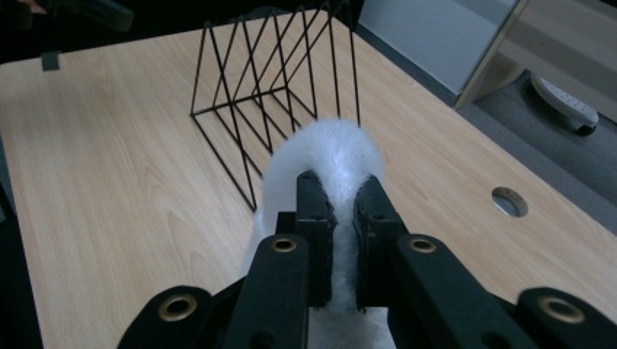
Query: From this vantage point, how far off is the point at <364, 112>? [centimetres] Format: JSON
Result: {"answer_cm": 49.7}
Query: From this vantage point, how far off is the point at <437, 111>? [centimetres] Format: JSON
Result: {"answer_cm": 52.8}
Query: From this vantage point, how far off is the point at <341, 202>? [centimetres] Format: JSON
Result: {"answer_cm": 9.6}
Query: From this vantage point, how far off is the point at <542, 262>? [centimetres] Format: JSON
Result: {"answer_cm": 37.0}
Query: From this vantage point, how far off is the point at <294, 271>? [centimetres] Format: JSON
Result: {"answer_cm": 6.1}
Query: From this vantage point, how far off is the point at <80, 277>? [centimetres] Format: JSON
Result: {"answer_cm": 29.0}
